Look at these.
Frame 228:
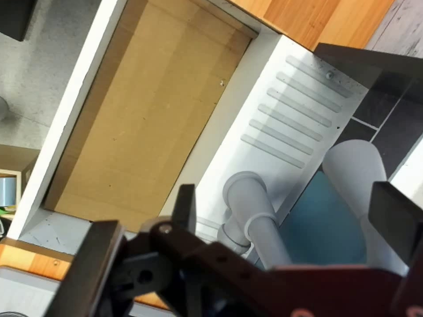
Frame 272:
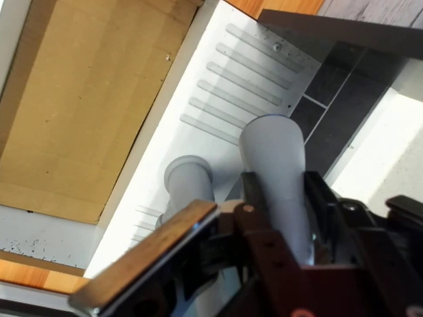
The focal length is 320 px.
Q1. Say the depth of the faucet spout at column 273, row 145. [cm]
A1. The faucet spout at column 273, row 145 sits about 17.0 cm away.

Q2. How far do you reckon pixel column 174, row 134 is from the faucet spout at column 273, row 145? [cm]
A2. roughly 16.0 cm

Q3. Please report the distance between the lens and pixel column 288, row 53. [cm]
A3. That's 29.8 cm.

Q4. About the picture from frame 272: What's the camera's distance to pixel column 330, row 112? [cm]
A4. Around 26.8 cm.

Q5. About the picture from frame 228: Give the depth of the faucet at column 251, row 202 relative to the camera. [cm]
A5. I'd estimate 31.9 cm.

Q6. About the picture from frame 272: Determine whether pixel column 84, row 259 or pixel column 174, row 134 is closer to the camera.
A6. That's pixel column 174, row 134.

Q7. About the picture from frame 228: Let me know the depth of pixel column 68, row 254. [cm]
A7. I'd estimate 38.4 cm.

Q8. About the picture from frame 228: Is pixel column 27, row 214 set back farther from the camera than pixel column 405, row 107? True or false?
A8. True.

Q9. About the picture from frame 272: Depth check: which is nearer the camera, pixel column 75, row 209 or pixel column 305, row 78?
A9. Pixel column 305, row 78 is nearer the lens.

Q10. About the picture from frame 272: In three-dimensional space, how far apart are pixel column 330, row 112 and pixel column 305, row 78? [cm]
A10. I get 5.8 cm.

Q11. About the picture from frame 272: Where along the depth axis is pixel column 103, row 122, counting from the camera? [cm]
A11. That's 39.5 cm.

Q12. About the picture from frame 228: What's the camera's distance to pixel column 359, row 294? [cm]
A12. The camera is 8.3 cm from pixel column 359, row 294.

